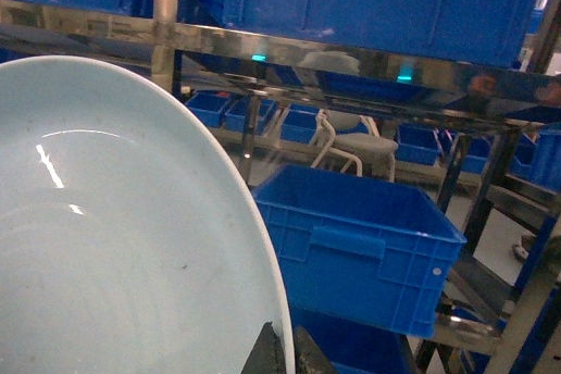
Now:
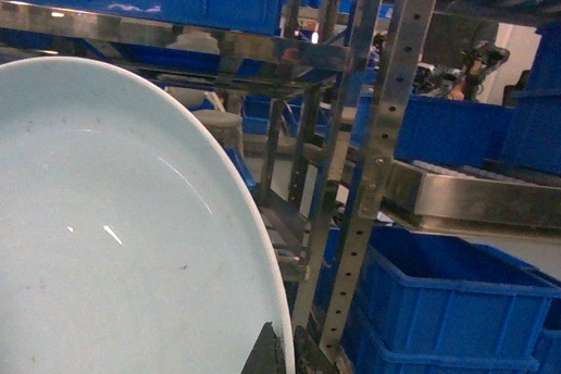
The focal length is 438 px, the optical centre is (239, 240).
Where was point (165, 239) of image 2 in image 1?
moved
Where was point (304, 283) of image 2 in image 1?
[496, 357]
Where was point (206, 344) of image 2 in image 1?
moved
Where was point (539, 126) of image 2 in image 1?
out of view
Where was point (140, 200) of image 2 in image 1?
moved
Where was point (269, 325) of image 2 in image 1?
on the gripper
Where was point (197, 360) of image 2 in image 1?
moved
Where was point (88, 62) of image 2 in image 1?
moved
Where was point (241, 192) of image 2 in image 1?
moved
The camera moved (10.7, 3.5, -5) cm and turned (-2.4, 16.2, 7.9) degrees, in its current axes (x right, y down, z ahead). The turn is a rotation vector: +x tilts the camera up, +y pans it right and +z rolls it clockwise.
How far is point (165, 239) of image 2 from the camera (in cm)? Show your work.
Match in image 1: it moved, so can't triangulate
Depth: about 12.1 cm
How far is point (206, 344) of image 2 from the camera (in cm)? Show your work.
Match in image 1: it moved, so can't triangulate
Depth: about 11.2 cm
